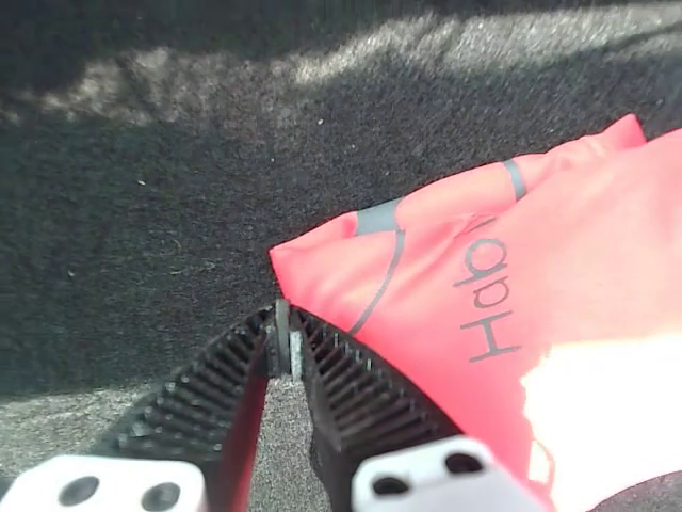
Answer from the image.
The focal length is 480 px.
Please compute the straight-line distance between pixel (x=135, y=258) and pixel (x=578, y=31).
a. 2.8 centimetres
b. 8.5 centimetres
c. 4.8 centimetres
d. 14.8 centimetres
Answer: d.
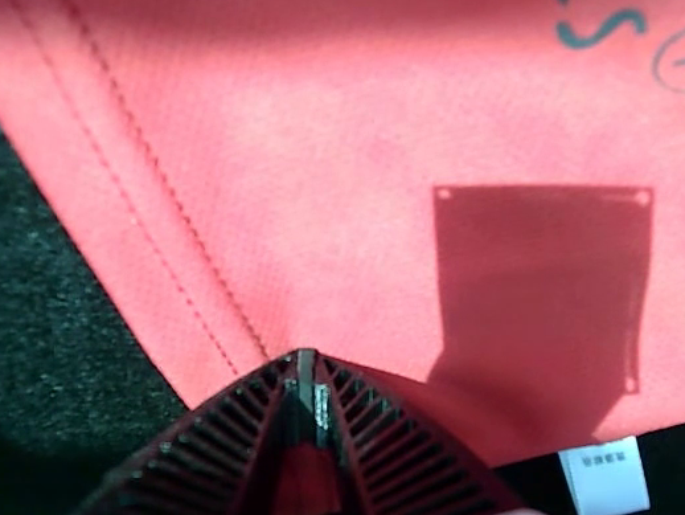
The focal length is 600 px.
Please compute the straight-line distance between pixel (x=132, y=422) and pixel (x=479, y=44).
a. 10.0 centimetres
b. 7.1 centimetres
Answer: a.
